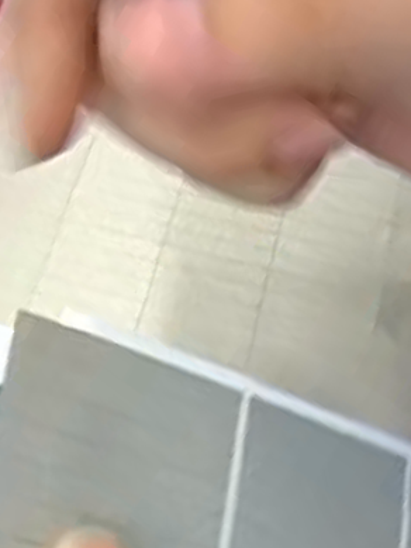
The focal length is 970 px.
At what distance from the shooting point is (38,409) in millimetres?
141

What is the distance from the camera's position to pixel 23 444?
0.139 m

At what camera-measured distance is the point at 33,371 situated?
14.1 centimetres

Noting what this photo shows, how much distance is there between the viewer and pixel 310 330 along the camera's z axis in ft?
1.142

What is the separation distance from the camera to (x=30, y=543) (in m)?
0.138
